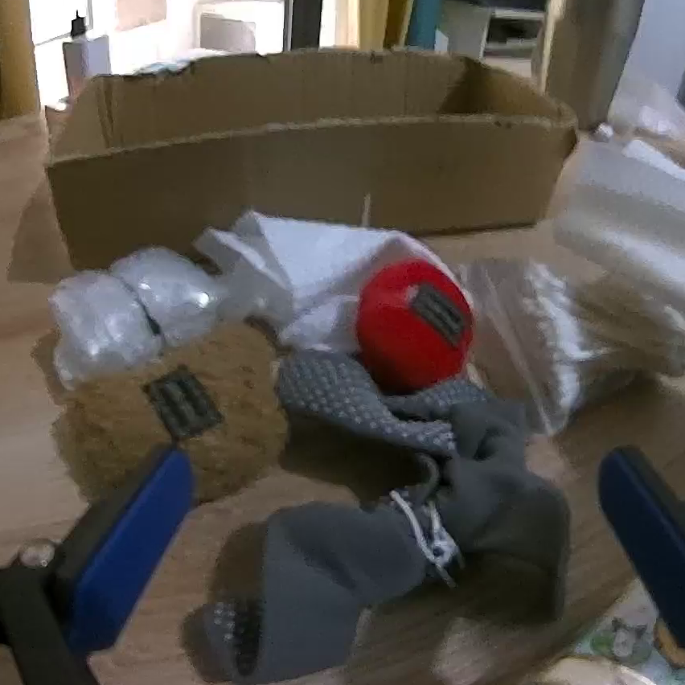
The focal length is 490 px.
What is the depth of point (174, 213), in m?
0.195
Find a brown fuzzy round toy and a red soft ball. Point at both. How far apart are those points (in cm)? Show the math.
Brown fuzzy round toy: pixel (205, 397), depth: about 13.7 cm
Red soft ball: pixel (416, 317), depth: about 17.0 cm
Gap in the image plane: about 6.8 cm
Depth gap = 17.0 - 13.7 = 3.3 cm
Total distance = sqrt(gap in the image plane^2 + depth gap^2) = sqrt(6.8^2 + 3.3^2) = 7.6 cm
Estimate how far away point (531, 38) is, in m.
1.371
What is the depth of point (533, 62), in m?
0.443
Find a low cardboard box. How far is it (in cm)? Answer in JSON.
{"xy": [411, 140], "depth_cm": 20.5}
